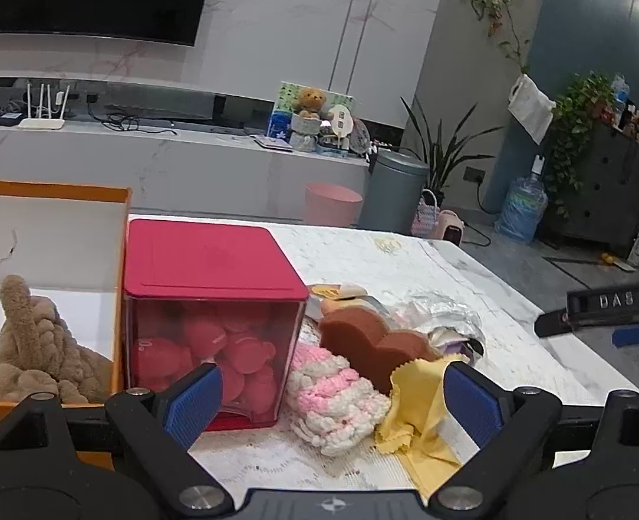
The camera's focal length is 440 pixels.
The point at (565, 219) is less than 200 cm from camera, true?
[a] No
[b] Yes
a
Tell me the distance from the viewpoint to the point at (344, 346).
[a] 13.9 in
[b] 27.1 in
a
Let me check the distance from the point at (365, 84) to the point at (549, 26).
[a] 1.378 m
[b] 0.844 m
a
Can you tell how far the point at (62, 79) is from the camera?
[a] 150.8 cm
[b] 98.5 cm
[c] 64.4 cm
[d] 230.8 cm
a
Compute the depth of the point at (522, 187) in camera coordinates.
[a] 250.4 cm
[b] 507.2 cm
a
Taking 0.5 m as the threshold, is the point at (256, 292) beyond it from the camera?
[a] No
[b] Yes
a
